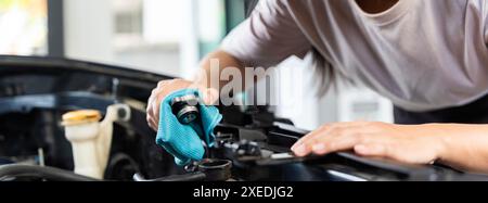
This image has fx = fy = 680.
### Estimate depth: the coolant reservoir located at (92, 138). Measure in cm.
It's 111.2 cm away.

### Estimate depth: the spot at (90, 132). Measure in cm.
It's 110.9 cm away.

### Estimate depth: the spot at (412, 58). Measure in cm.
It's 111.2 cm away.

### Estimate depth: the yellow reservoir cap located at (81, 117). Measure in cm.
It's 112.4 cm away.

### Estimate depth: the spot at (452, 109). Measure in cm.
It's 129.4 cm away.

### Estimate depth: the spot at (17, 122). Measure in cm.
It's 138.8 cm away.

